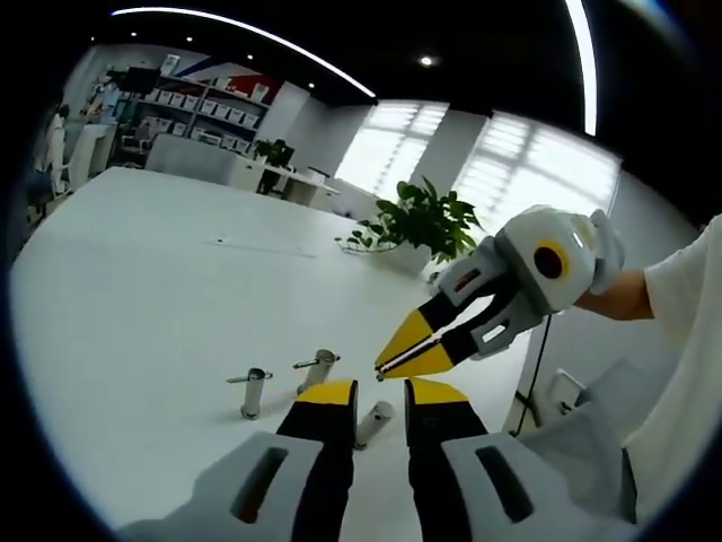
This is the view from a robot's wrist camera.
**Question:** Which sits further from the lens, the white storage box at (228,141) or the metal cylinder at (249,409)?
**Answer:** The white storage box is farther.

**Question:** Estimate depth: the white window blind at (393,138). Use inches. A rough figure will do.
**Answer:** The depth is 132 in.

